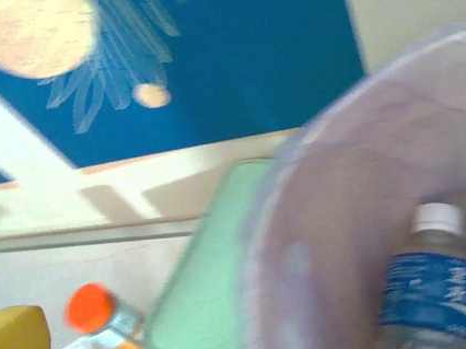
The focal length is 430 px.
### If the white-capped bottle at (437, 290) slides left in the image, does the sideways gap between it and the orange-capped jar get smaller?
yes

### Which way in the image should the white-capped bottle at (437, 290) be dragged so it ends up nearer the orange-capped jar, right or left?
left

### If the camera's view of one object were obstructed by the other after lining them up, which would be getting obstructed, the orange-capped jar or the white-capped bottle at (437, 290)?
the orange-capped jar

